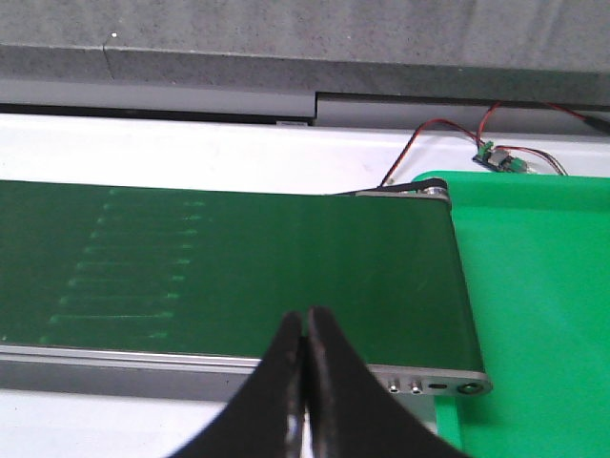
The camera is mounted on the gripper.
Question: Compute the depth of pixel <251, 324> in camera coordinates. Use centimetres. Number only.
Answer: 31.1

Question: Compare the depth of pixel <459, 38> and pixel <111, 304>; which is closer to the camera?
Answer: pixel <111, 304>

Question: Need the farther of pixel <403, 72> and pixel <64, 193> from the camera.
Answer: pixel <403, 72>

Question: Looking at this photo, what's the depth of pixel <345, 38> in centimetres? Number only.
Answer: 52.1

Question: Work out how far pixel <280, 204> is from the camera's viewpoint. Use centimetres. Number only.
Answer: 38.4

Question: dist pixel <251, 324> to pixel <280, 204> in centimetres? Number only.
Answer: 11.1

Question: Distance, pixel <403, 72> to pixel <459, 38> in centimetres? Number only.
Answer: 8.9

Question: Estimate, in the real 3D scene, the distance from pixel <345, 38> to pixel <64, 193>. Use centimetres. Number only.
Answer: 32.9

